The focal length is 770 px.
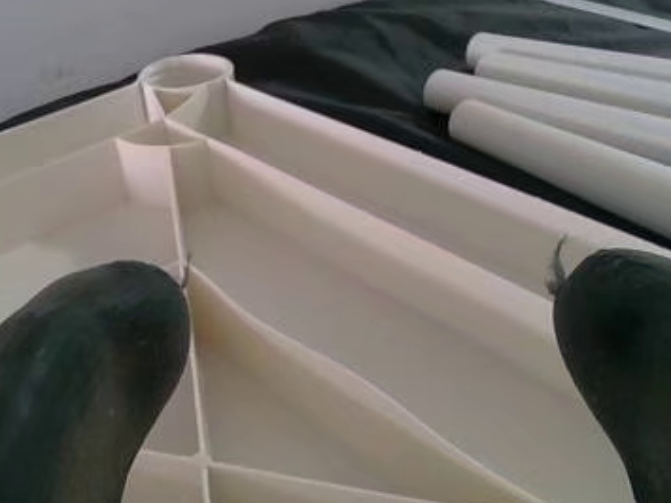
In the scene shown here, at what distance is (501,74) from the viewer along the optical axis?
1.528ft

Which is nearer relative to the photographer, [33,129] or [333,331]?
[333,331]

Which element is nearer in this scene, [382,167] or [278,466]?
[278,466]

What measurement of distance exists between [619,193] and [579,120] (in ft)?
0.189

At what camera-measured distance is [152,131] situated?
0.398 m

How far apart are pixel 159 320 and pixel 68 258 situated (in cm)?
26.3

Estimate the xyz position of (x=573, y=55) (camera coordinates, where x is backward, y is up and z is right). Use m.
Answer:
(-0.470, 0.118, 0.144)

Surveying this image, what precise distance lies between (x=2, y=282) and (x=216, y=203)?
10.3 cm

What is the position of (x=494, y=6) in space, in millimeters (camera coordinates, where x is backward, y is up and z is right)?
(-632, 200, 129)

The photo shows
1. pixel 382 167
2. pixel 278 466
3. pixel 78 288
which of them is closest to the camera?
pixel 78 288

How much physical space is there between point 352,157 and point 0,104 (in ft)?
0.897

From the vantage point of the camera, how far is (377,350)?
27.1 cm

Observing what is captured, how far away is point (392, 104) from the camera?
46.4cm

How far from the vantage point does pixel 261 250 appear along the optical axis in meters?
0.331

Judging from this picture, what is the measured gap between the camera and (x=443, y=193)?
33.4 cm

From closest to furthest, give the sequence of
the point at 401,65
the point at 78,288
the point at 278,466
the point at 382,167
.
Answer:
1. the point at 78,288
2. the point at 278,466
3. the point at 382,167
4. the point at 401,65

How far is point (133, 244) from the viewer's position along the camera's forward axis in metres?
0.338

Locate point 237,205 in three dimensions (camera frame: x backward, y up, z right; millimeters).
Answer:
(-363, 22, -46)

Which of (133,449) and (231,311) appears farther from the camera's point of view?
(231,311)

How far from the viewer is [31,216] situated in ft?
1.159

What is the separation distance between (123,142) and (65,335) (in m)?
0.323

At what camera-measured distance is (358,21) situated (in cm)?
60.3

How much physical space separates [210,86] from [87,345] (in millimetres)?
374
